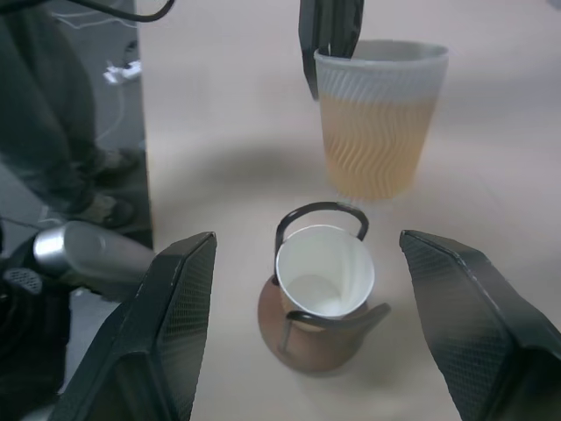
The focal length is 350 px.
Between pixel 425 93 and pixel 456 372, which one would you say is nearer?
pixel 456 372

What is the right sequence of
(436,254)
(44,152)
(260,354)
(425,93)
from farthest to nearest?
(44,152) > (260,354) > (425,93) > (436,254)

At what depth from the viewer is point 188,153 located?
42.7cm

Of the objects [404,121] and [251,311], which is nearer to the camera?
[404,121]

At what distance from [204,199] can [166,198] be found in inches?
1.71

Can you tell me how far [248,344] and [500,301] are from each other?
27.8cm

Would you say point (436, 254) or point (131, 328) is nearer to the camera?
point (131, 328)

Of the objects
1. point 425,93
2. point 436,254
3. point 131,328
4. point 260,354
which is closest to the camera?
point 131,328

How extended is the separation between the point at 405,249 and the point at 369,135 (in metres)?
0.108

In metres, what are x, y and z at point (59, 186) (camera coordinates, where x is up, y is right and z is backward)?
(0.071, -0.636, -1.009)

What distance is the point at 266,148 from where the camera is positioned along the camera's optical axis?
43.5 centimetres

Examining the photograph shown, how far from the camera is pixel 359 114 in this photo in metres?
0.187

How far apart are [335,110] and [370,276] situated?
0.120 meters

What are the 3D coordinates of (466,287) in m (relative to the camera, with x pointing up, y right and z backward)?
(-0.016, 0.039, -0.070)

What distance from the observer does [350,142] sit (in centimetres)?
20.4

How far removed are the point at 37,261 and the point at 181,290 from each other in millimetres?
459

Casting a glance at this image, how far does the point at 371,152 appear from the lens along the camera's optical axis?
0.203 m

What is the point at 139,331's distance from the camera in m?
0.060

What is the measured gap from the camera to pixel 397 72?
6.63 inches

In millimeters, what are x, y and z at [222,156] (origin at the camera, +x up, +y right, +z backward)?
(67, -66, -428)

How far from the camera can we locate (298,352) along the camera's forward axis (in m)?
0.307

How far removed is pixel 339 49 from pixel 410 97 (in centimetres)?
4.8

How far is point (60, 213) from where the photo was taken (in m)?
1.110
